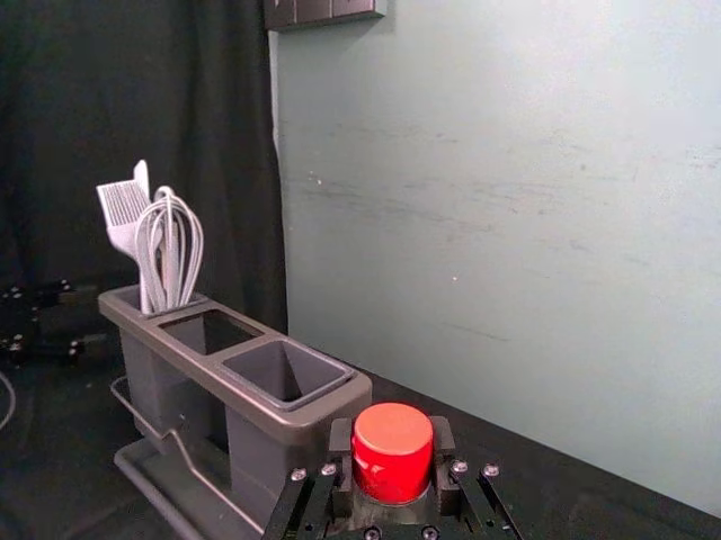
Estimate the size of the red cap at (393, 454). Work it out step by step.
Real size ≈ 3.1 cm
Endpoints: (393, 403), (393, 505)
Size in pixels = 505 − 403 = 102 px
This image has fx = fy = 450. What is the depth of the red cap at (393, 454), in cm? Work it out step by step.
Distance from the camera = focal length × real size / size in pixels = 450 × 3.1 / 102 = 13.7 cm
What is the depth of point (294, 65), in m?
0.90
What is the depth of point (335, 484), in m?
0.13
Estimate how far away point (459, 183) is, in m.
0.75
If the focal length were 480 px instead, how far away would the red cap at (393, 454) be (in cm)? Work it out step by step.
Distance from the camera = focal length × real size / size in pixels = 480 × 3.1 / 102 = 14.6 cm
